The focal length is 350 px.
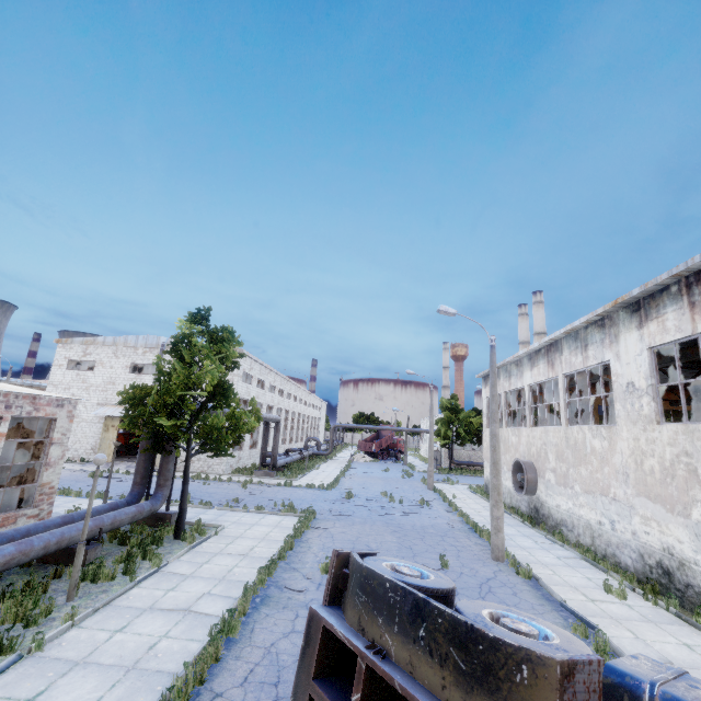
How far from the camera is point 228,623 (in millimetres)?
7562

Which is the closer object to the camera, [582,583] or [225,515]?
[582,583]

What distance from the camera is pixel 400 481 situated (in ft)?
112

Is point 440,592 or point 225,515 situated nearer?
point 440,592

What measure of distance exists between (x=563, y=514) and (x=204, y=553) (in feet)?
53.4

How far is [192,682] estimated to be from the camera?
597cm

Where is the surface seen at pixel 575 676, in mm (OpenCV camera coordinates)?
(1845, 2671, 2873)

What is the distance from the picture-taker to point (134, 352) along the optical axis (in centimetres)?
3403

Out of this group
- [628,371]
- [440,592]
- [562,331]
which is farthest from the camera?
[562,331]

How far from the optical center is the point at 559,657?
2873 mm

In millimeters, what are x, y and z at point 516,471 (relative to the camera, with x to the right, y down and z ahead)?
(10356, 7554, 21875)

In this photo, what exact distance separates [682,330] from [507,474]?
16.3 metres

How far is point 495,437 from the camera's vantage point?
1443 centimetres

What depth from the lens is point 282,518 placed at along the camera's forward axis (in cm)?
1753

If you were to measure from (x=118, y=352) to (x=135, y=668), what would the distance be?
33.8 m

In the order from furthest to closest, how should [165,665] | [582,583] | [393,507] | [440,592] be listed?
[393,507] > [582,583] > [165,665] > [440,592]

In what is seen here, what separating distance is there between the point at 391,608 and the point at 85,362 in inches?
1757

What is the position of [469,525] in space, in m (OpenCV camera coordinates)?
(6.32, 9.28, 18.62)

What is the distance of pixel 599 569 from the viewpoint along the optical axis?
13227mm

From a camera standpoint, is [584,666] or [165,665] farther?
[165,665]

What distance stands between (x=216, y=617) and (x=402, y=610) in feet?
22.4

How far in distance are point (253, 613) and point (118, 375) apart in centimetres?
3218

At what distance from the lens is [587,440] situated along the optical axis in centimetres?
1552
